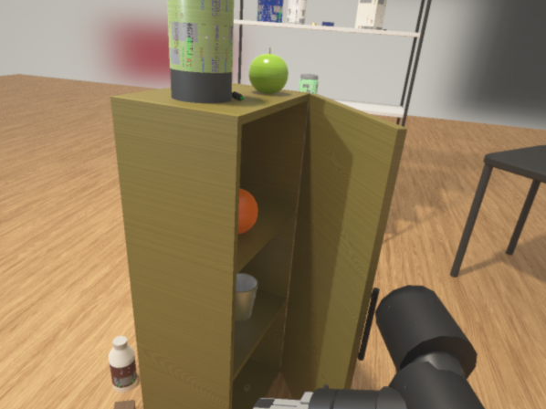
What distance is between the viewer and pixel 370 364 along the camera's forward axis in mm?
1039

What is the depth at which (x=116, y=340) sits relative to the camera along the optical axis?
0.88m

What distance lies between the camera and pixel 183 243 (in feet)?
1.96

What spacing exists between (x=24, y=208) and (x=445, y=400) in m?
1.86

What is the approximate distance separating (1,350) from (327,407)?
35.77 inches

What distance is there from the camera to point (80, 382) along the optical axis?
921 mm

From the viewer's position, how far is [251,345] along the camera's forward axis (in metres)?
0.75

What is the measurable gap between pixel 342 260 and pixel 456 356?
0.21 metres

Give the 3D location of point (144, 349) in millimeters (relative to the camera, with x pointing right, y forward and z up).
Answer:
(-238, 725, -268)

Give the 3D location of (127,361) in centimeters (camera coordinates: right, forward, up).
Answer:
(-32.6, 87.5, -35.4)

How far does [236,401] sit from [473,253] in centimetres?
122.9

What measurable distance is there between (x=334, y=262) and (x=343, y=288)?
49 mm

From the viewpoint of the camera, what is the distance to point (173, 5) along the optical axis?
1.722ft

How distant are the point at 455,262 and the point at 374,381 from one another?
0.67 m

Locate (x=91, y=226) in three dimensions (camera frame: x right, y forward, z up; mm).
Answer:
(-748, 1645, -94)

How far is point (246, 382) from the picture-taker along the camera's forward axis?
3.090ft

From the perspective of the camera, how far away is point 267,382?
0.94 metres

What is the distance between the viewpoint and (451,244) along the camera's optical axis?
173.1 centimetres
